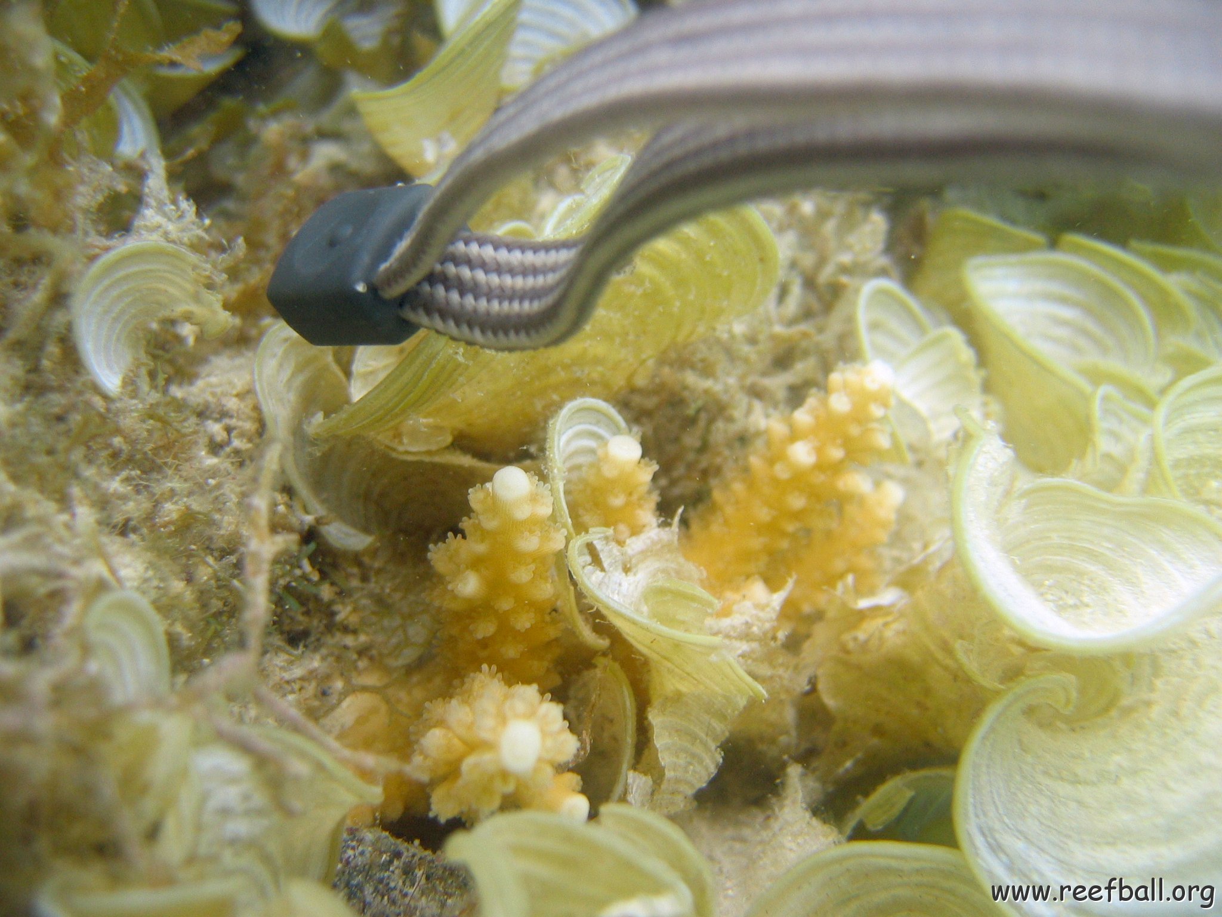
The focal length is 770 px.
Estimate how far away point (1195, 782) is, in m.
0.061
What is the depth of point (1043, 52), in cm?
3.7
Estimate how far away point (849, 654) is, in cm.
7.5
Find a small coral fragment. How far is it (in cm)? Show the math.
Pixel: (807, 497)
Edge pixels: (724, 592), (889, 372)
Span in the image = √((889 - 724)² + (592 - 372)²) = 275 px
True span ≈ 2.8 cm
Depth = focal length × true span / span in the image = 770 × 2.8 / 275 = 7.8 cm
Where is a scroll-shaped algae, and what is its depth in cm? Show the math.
Pixel: (584, 362)
Edge pixels: (324, 436), (775, 248)
Span in the image = √((775 - 324)² + (436 - 248)²) = 489 px
True span ≈ 4.5 cm
Depth = focal length × true span / span in the image = 770 × 4.5 / 489 = 7.1 cm
